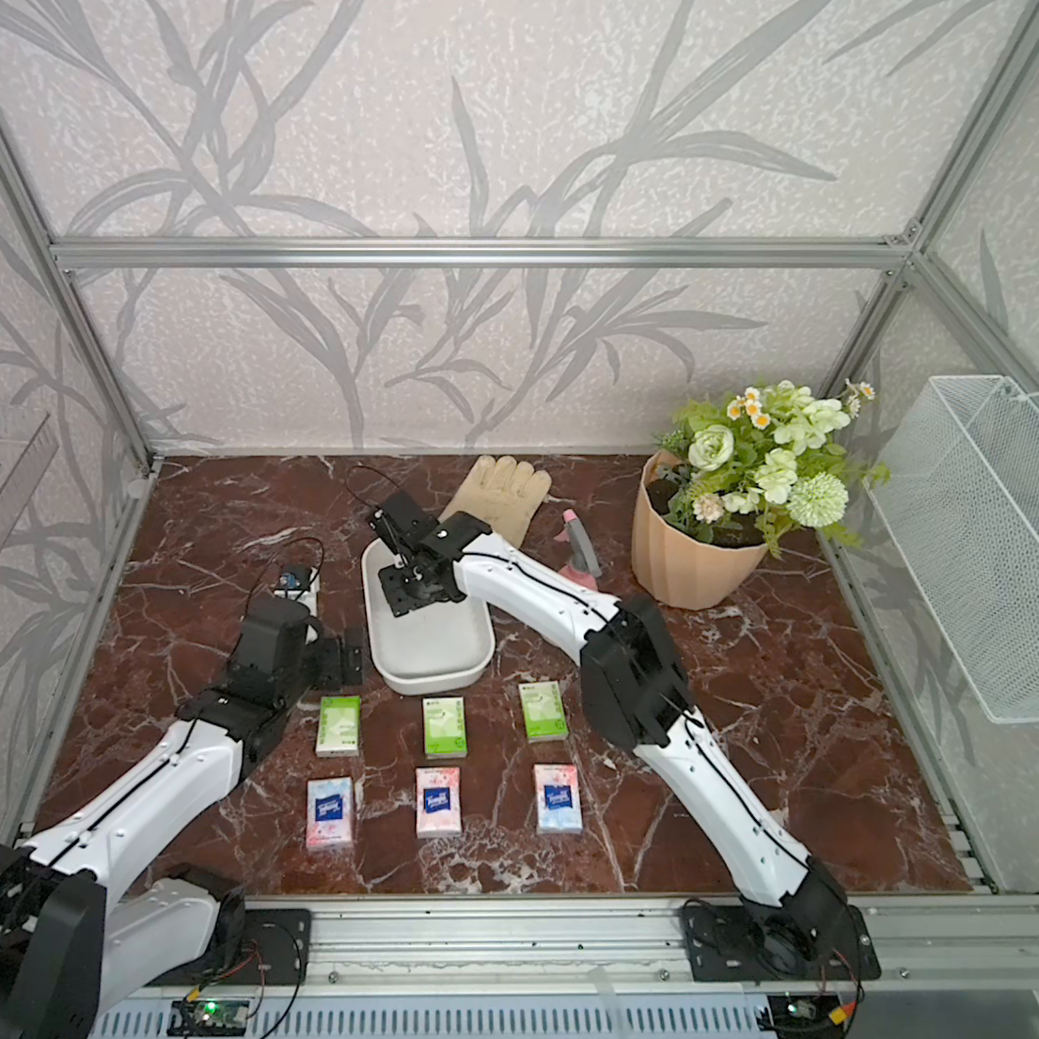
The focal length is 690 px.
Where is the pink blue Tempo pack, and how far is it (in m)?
(330, 801), 0.821 m
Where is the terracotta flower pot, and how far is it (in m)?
(684, 570), 0.913 m
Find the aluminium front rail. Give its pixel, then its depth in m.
(454, 949), 0.761 m
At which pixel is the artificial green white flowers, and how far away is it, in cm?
(713, 464), 86.0 cm
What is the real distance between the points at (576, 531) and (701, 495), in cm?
18.0
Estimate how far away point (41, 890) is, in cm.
43.8
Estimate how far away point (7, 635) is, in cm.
90.3
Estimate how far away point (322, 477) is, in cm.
120.2
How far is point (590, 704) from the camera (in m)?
0.66
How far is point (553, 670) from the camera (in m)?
0.96
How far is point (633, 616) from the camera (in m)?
0.64
